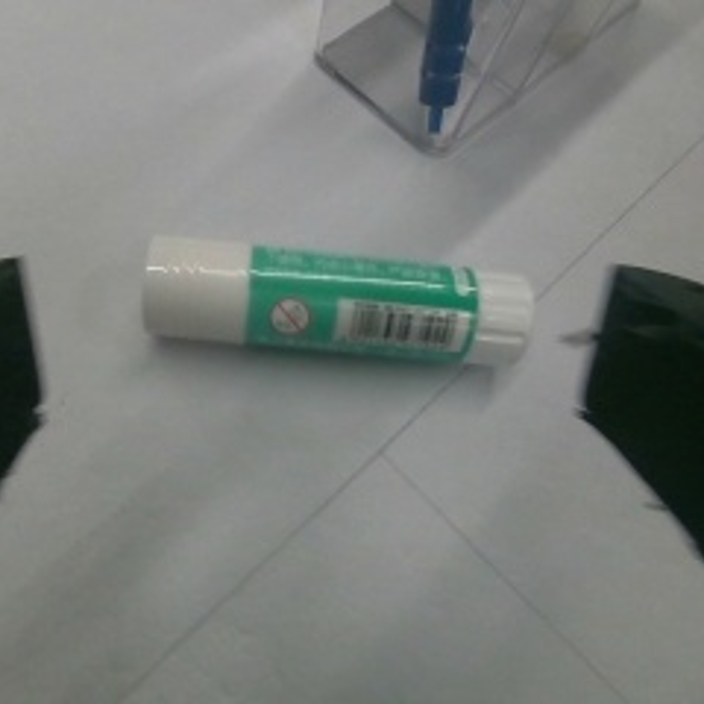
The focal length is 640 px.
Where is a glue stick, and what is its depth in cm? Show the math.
Pixel: (338, 300)
Edges: (145, 284), (533, 323)
Apparent span = √((533 - 145)² + (323 - 284)²) = 390 px
True span ≈ 9.5 cm
Distance from the camera = focal length · true span / apparent span = 640 · 9.5 / 390 = 15.6 cm
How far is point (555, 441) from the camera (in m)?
0.17
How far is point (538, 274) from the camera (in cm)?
19.0
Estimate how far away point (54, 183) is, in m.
0.19
